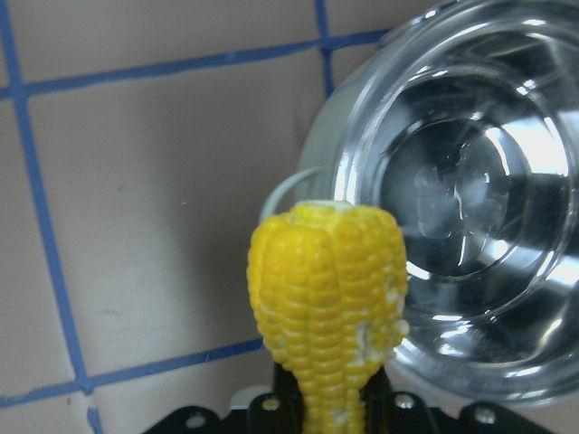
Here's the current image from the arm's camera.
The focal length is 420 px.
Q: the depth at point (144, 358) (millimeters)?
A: I'd say 346mm.
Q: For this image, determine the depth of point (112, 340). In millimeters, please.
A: Close to 341mm.
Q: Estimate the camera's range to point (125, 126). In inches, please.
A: Somewhere near 12.9in.
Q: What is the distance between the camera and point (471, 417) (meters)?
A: Depth: 0.107m.
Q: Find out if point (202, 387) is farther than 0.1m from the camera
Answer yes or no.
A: yes
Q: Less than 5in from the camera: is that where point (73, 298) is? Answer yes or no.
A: no
